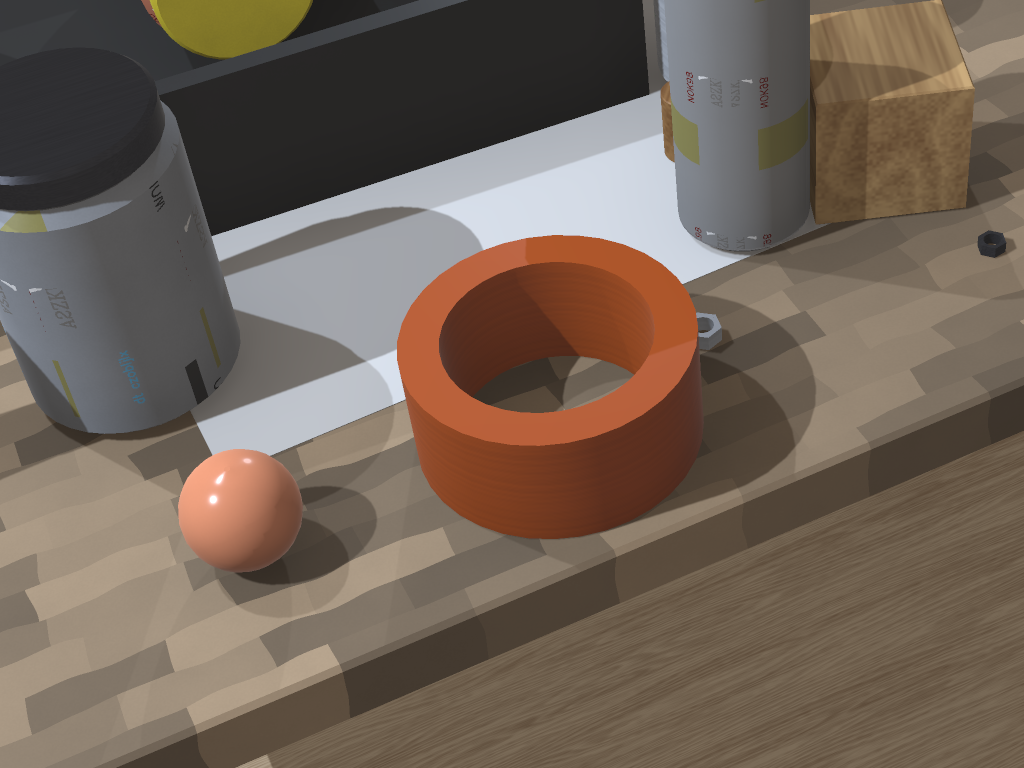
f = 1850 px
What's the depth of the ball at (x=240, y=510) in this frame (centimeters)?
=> 62.0 centimetres
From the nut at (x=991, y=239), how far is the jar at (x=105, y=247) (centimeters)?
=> 33.9 centimetres
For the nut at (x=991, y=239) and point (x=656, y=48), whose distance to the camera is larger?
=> point (x=656, y=48)
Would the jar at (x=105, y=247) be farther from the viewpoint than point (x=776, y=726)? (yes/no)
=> no
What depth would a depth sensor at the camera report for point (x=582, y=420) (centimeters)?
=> 61.5 centimetres
